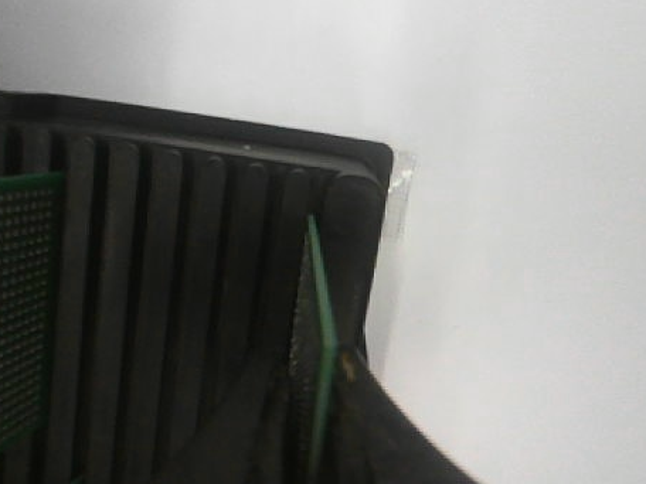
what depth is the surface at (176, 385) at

0.163 metres, roughly.

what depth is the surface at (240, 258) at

0.159 metres, roughly.

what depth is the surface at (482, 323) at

0.200 metres, roughly.

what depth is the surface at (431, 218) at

0.196 metres, roughly.

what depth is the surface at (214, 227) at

0.157 metres, roughly.

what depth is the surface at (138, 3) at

0.183 metres, roughly.

